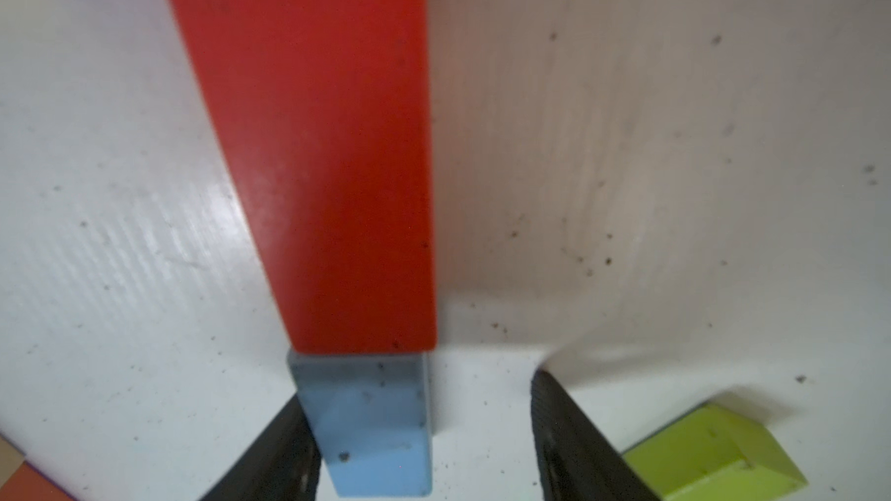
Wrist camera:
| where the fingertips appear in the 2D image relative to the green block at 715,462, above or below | above |
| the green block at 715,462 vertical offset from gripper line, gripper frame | 1.5cm down |
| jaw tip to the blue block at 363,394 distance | 2.9cm |
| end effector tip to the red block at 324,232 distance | 6.4cm |
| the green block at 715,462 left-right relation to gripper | right |
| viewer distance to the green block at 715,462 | 9.5cm |
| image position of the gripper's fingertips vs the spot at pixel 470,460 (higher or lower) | higher |
